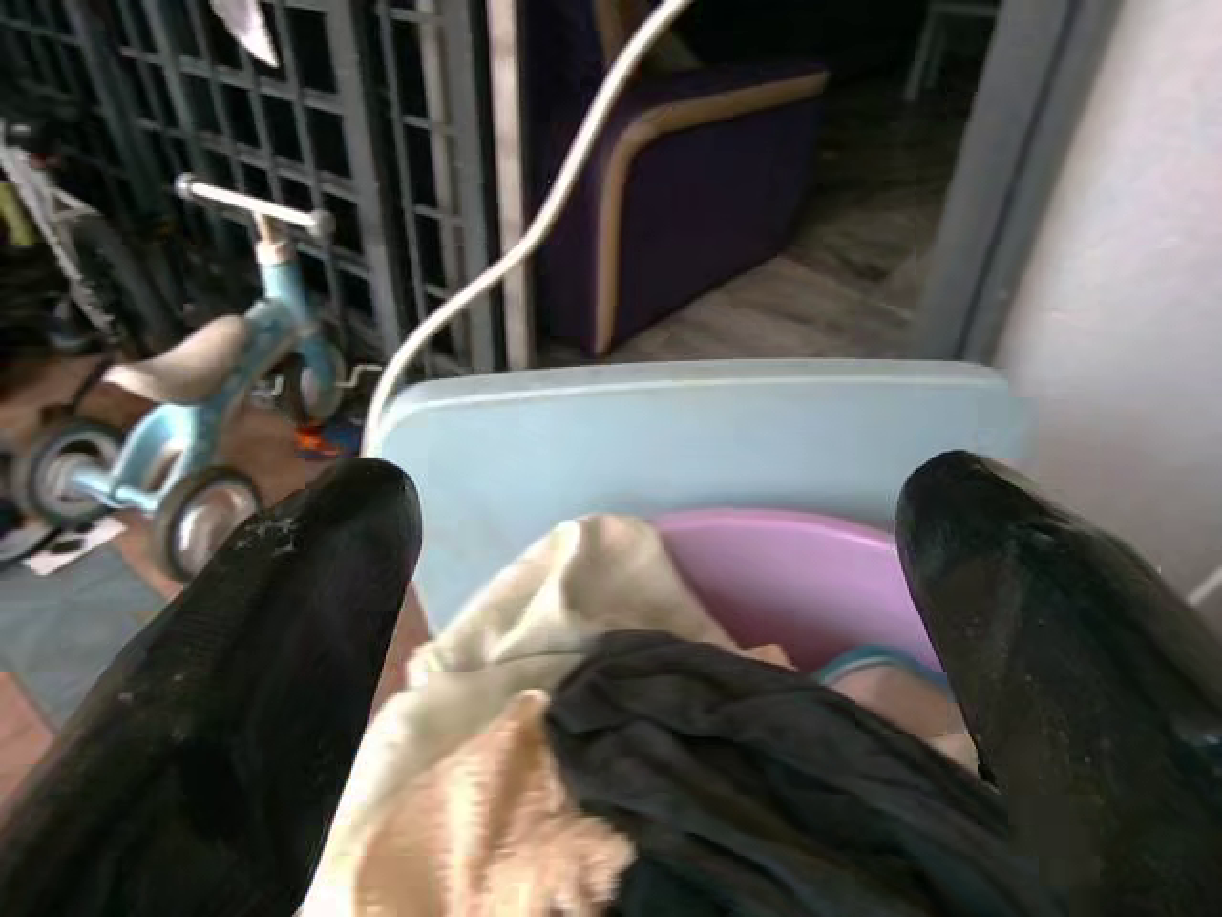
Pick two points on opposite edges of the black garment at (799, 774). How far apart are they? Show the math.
Real size ≈ 15.7 cm
Opposite edges: (563, 770), (975, 778)
Size in the image = sqrt((975 - 563)^2 + (778 - 770)^2) = 412 px
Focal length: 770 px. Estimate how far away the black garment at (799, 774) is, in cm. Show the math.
Distance from the camera = focal length * real size / size in the image = 770 * 15.7 / 412 = 29.3 cm
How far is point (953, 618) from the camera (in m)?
0.087
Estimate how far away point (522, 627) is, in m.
0.334
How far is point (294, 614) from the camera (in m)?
0.067
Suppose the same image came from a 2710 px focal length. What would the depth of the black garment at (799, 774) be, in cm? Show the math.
Distance from the camera = focal length * real size / size in the image = 2710 * 15.7 / 412 = 103.3 cm
